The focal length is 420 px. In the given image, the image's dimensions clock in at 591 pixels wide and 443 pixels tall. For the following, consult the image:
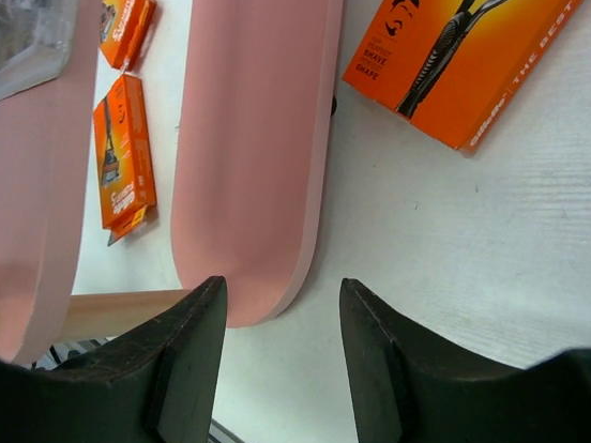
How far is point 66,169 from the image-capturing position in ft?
0.557

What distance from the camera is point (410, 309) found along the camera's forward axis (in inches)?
10.40

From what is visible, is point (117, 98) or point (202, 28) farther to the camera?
point (117, 98)

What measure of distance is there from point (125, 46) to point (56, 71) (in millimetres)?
414

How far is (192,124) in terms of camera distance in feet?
1.299

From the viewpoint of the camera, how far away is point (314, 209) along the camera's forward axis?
0.969ft

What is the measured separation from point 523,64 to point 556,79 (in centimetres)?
2.0

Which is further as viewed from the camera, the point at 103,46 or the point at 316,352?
the point at 103,46

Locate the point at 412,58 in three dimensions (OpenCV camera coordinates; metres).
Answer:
(0.068, -0.094, 0.246)

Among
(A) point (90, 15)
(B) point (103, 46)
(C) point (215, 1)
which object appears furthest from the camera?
(B) point (103, 46)

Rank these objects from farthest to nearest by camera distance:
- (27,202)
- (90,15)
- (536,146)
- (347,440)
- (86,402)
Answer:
(347,440)
(536,146)
(27,202)
(90,15)
(86,402)

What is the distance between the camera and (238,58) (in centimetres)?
35.2

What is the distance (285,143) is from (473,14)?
143 mm

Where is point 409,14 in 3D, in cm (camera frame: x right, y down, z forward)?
(6.7, -12.1, 24.9)

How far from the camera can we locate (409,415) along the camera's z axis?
6.3 cm

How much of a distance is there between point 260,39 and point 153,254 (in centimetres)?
27.6

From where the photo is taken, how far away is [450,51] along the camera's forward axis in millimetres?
231

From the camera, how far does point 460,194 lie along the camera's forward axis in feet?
0.810

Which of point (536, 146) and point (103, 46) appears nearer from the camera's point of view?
point (536, 146)

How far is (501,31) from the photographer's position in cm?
21.4

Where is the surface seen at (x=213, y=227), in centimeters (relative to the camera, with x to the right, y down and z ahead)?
(-7.1, 0.5, 36.5)

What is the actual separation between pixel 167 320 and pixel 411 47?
0.217 m

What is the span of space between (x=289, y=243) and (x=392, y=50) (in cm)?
14.1
